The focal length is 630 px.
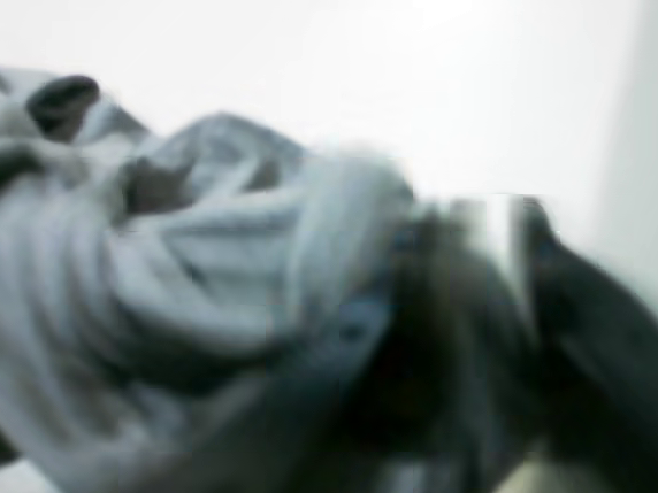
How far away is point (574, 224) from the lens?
0.867ft

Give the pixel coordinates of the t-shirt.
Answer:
[94, 264]

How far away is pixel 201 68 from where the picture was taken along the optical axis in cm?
36.4

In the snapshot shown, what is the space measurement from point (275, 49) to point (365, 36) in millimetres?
48

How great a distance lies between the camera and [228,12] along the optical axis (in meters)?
0.380

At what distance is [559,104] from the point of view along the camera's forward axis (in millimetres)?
297

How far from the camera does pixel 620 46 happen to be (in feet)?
0.999

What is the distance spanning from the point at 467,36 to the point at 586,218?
0.126 m

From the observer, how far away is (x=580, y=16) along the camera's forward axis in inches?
12.59

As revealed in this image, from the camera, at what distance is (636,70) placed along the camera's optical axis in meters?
0.295

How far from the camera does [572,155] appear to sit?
0.282 meters

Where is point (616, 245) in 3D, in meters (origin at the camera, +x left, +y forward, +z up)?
(-0.124, 0.255, 0.001)

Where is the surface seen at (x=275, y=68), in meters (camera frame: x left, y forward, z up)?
(0.025, 0.352, 0.093)
